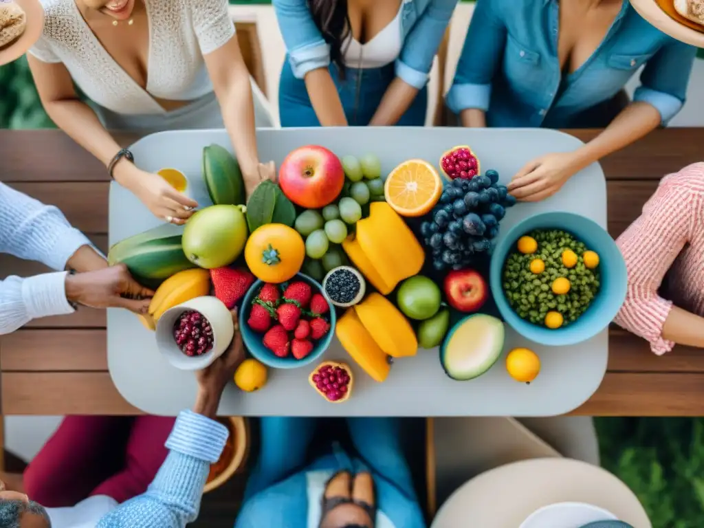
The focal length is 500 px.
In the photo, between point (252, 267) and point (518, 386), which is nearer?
point (252, 267)

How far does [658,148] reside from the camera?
1.19m

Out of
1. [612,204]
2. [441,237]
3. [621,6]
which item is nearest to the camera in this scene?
[441,237]

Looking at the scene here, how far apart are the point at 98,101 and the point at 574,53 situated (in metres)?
1.10

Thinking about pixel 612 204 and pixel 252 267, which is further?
pixel 612 204

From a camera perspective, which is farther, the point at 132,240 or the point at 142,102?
the point at 142,102

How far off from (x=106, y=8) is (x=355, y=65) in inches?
22.7

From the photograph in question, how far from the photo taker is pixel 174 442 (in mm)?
952

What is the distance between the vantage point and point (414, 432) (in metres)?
1.60

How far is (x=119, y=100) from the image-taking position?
114 cm

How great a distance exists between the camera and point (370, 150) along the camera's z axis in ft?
3.38

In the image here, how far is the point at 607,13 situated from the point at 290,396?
1.03m

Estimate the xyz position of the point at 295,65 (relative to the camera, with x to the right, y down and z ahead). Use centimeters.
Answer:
(-13, -46, 117)

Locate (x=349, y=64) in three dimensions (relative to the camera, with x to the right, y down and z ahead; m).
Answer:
(-0.01, -0.50, 1.26)

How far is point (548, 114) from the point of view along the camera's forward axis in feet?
4.34

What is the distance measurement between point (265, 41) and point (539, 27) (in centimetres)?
114

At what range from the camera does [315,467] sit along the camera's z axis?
4.07 ft

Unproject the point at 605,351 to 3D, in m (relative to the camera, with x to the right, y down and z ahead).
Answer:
(0.51, 0.18, 1.02)

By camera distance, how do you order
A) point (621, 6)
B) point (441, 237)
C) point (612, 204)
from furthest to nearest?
point (612, 204) → point (621, 6) → point (441, 237)

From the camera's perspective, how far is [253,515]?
1.12 meters

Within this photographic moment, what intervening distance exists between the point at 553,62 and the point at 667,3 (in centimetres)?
30

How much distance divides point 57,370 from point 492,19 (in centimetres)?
126

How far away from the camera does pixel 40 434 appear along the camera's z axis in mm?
1796
